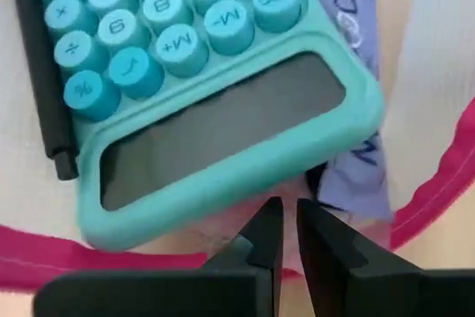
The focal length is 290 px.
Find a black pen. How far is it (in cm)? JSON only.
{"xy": [42, 88], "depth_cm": 10.0}
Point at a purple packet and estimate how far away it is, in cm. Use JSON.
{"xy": [355, 158], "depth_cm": 11.6}
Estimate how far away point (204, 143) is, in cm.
9.2
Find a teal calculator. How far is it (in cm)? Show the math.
Location: (201, 114)
Edges: (45, 140), (331, 22)
Apparent span = √((331 − 45)² + (140 − 22)²) = 309 px
Physical span ≈ 10.4 cm
Depth = focal length × physical span / apparent span = 290 × 10.4 / 309 = 9.8 cm
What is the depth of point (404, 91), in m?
0.172
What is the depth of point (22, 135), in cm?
14.1
